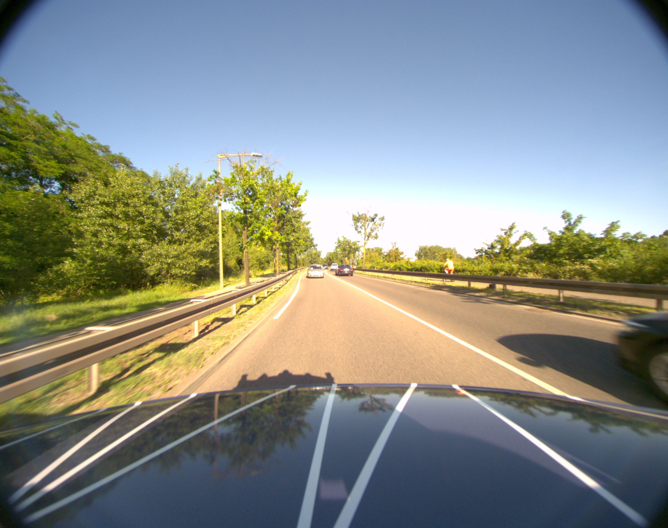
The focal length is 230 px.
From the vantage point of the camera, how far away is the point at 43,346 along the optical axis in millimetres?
4762

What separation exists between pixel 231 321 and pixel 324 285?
34.5 feet

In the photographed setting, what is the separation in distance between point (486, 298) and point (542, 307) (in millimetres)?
2137

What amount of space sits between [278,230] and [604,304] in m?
20.0

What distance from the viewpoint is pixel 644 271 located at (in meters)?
9.06

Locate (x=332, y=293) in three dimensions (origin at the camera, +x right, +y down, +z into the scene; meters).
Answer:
(-0.15, 1.43, 12.63)

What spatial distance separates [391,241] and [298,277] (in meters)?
19.7

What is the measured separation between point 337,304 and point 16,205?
16.4 m

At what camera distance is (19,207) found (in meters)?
11.5

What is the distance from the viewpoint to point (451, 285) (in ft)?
47.4

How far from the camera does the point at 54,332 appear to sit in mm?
5695

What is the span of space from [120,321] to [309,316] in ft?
17.6

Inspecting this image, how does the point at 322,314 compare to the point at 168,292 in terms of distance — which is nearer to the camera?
the point at 322,314

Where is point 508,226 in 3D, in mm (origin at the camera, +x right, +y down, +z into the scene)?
(12875, -2954, 17402)

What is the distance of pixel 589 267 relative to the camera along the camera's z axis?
405 inches

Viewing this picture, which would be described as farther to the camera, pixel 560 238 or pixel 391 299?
pixel 560 238

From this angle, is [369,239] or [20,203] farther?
[369,239]

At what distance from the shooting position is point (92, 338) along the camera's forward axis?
17.1 feet

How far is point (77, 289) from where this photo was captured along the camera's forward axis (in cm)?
1154

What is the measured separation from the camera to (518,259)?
14.6m

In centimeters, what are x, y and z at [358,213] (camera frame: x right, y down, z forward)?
(324, -759, 3334)

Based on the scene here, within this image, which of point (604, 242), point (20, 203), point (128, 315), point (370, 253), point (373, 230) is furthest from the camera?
point (370, 253)

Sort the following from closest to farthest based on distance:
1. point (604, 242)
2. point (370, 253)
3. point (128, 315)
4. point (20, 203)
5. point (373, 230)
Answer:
point (128, 315), point (604, 242), point (20, 203), point (373, 230), point (370, 253)
